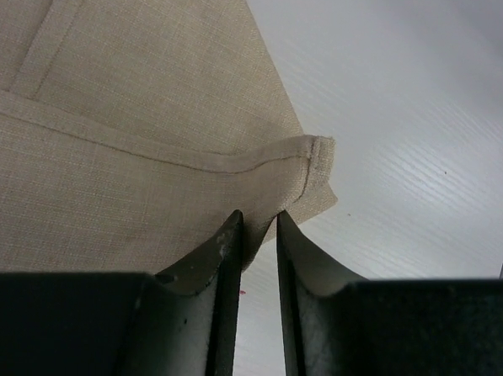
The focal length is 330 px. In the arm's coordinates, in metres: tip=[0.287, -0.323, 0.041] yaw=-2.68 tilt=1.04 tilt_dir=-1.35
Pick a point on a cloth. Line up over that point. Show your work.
Cloth: pixel (142, 121)
Spot straight below the gripper: (256, 216)
Gap right in the image ≈ -0.049 m
Gap up in the image ≈ 0.047 m
Image right, in the arm's axes = (cos(yaw), sin(yaw)) = (cos(-2.68), sin(-2.68)) = (-0.895, -0.445)
Image up, in the arm's axes = (-sin(yaw), cos(yaw)) = (0.445, -0.895)
Move = gap right × image right + gap up × image up = -0.049 × (-0.895, -0.445) + 0.047 × (0.445, -0.895) = (0.065, -0.020) m
Target = tip + move = (0.287, -0.323) + (0.065, -0.020) = (0.352, -0.343) m
Length of the move = √(0.065² + (-0.020)²) = 0.068 m
Lined up to begin with (within 0.02 m)? 0.068 ≥ 0.02, so no
